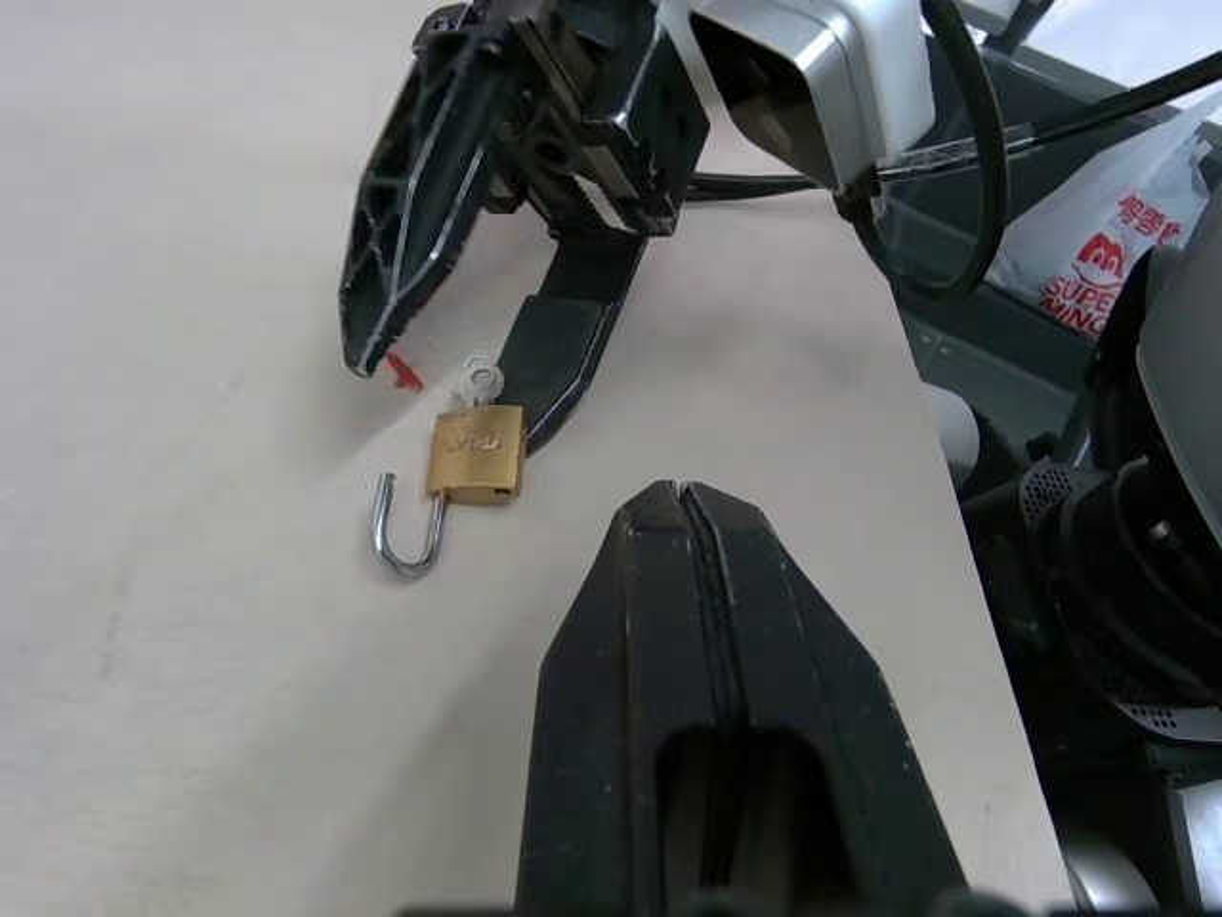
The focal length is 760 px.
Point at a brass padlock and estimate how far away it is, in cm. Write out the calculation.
Pixel: (478, 459)
Edges: (476, 407), (476, 503)
Size in pixels = 503 - 407 = 96 px
True size ≈ 2.5 cm
Depth = focal length × true size / size in pixels = 760 × 2.5 / 96 = 19.8 cm
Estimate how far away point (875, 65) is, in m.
0.147
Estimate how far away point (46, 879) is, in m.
0.127
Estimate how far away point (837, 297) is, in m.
0.279
